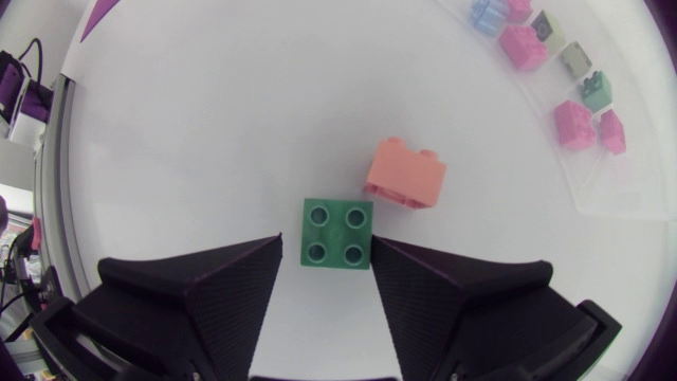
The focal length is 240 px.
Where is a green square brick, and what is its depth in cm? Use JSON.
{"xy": [336, 220], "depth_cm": 10.4}
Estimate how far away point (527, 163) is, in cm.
11.8
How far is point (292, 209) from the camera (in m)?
0.127
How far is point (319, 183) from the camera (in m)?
0.128
